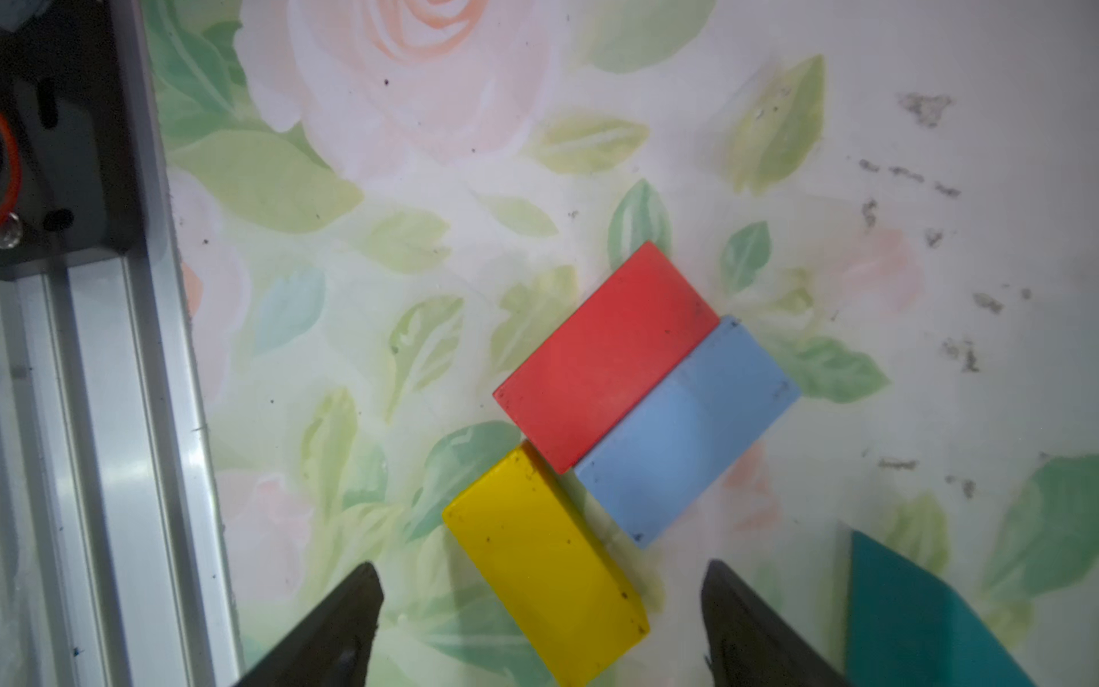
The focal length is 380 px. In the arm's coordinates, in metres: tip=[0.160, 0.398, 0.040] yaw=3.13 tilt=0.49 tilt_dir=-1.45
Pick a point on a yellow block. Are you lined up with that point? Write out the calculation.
Yellow block: at (570, 599)
Going straight down, the gripper lands at: (544, 552)
Offset right in the image ≈ 0.007 m
Offset up in the image ≈ -0.013 m
Image right, in the arm's axes = (cos(yaw), sin(yaw)) = (cos(3.13), sin(3.13)) = (-1.000, 0.012)
Image up, in the arm's axes = (-sin(yaw), cos(yaw)) = (-0.012, -1.000)
Move = offset right · image right + offset up · image up = 0.007 · (-1.000, 0.012) + (-0.013) · (-0.012, -1.000) = (-0.007, 0.013) m
Target = tip + move = (0.160, 0.398) + (-0.007, 0.013) = (0.153, 0.411) m
Distance to move = √((-0.007)² + 0.013²) = 0.015 m
Lined up (within 0.02 m)? 0.015 < 0.02, so yes
